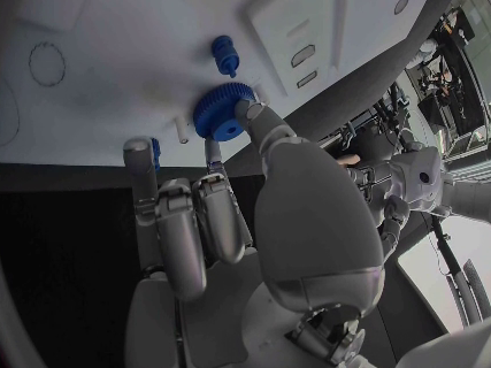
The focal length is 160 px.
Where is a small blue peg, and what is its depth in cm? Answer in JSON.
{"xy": [224, 54], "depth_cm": 7.9}
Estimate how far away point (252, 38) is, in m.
0.091
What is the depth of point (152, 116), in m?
0.105
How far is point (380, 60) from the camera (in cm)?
20.7
